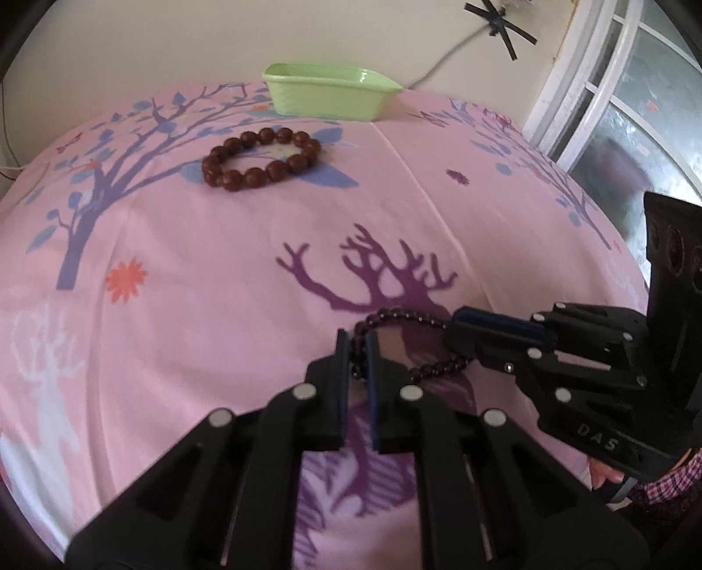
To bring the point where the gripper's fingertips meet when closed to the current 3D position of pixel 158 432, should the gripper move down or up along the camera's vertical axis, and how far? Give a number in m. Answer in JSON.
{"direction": "down", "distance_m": 0.034}

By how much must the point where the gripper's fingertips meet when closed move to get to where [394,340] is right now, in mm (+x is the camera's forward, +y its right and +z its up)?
(4, 21, 3)

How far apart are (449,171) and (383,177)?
88mm

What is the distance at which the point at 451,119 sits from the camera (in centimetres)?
40.4

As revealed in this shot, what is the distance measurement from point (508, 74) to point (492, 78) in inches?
2.18

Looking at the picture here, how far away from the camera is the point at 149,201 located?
0.511 ft

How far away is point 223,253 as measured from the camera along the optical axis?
0.144 metres

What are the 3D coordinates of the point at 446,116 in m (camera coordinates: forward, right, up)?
(0.414, 0.170, 0.298)

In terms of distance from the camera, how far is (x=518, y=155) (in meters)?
0.375

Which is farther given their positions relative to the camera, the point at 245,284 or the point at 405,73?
the point at 405,73

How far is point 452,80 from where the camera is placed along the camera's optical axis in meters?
0.431

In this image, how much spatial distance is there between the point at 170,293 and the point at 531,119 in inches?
33.32

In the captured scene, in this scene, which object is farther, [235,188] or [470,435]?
[235,188]

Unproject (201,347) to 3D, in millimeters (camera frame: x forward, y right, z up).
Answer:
(111, -73, -33)

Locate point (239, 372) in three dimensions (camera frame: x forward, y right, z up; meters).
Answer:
(0.109, -0.052, -0.043)

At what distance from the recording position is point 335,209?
183 millimetres

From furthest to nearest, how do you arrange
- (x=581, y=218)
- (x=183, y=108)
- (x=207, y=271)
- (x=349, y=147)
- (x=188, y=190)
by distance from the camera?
1. (x=581, y=218)
2. (x=183, y=108)
3. (x=349, y=147)
4. (x=188, y=190)
5. (x=207, y=271)

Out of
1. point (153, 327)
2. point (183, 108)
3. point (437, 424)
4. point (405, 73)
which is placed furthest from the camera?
point (405, 73)

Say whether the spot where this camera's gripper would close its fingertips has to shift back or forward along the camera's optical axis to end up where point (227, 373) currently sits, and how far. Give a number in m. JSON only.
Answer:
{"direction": "back", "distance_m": 0.023}

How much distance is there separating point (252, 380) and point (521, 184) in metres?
0.366

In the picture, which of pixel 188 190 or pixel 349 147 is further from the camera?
pixel 349 147

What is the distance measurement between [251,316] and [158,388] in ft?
0.200

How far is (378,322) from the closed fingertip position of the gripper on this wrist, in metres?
0.019

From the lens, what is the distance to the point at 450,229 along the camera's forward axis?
0.195m

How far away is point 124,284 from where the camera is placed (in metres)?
0.116

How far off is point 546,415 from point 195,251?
0.632 ft

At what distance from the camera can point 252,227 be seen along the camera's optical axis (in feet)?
0.522
